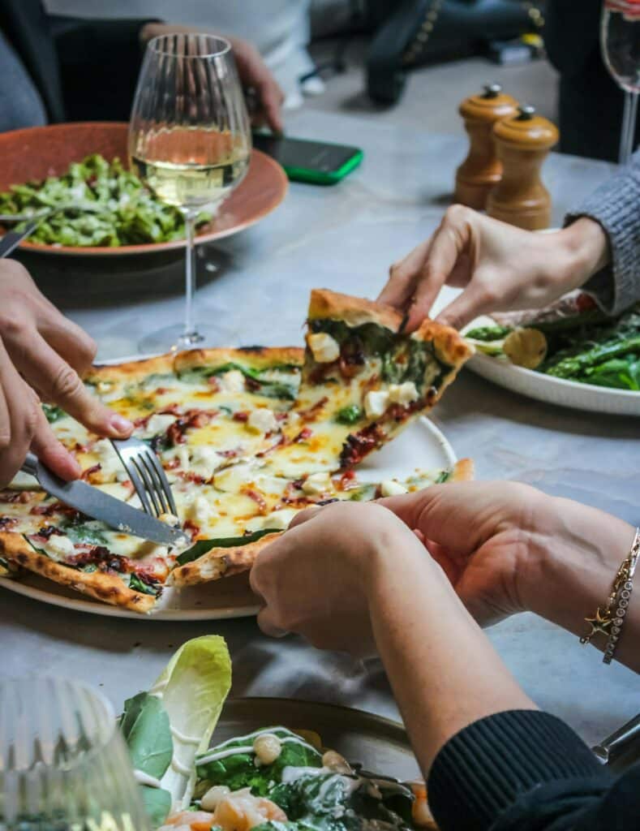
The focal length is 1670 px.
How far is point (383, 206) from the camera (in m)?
1.485
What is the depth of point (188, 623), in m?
0.920
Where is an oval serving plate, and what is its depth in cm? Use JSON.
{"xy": [331, 729], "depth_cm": 81.1}
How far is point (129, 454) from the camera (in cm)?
100.6
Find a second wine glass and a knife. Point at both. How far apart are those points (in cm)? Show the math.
Second wine glass: at (188, 146), depth ≈ 118.2 cm
Knife: at (105, 506), depth ≈ 96.6 cm
Difference across the image ≈ 24.5 cm
Depth difference = 118.2 − 96.6 = 21.6 cm
Straight-line distance = √(difference across the image² + depth difference²) = √(24.5² + 21.6²) = 32.7 cm
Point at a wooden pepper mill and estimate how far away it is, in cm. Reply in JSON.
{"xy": [523, 170], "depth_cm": 135.4}
